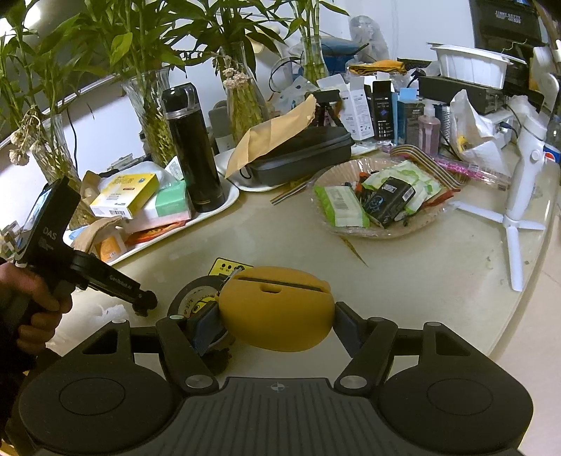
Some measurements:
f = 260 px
Seen from the camera, the mustard-yellow rounded case lies at a depth of 12.0 cm.
The span of the mustard-yellow rounded case from edge to edge is 5.9 cm.
The z-distance from the camera to the black flask is 36.7 cm.
